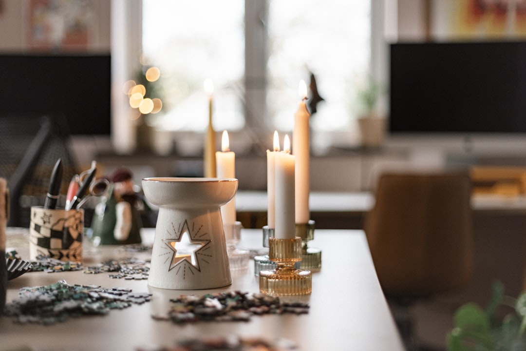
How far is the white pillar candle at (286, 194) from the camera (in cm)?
71.9
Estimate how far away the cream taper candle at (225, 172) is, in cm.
95.2
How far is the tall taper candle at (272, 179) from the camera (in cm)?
82.7
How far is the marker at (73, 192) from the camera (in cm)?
102.1
